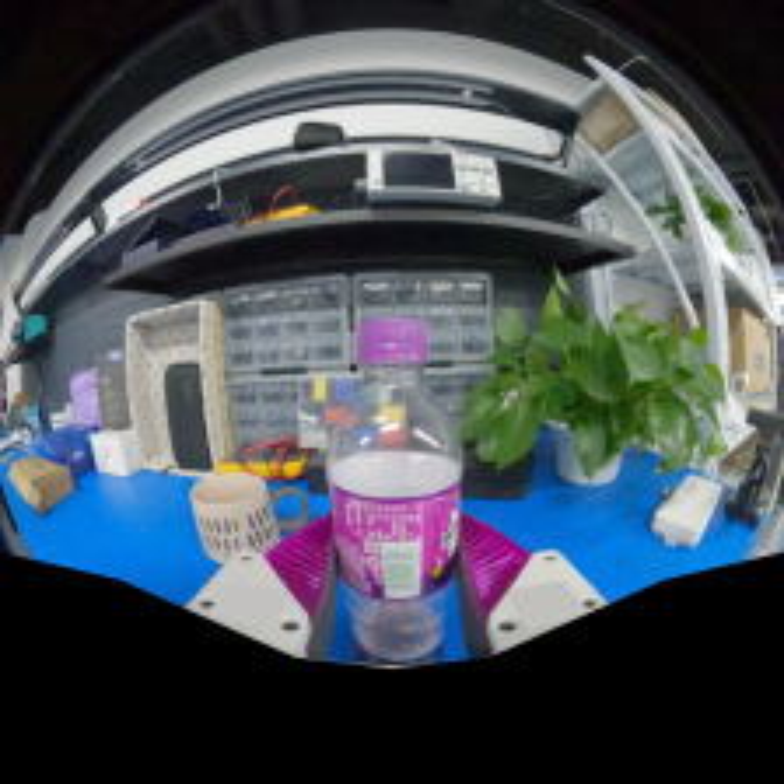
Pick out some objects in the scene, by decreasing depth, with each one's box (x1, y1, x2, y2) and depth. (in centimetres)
1. beige pegboard box: [126, 301, 234, 472], 54.6 cm
2. black rectangular speaker: [164, 364, 214, 469], 48.9 cm
3. black rectangular speaker: [304, 448, 536, 500], 42.6 cm
4. beige mug: [189, 472, 308, 564], 25.5 cm

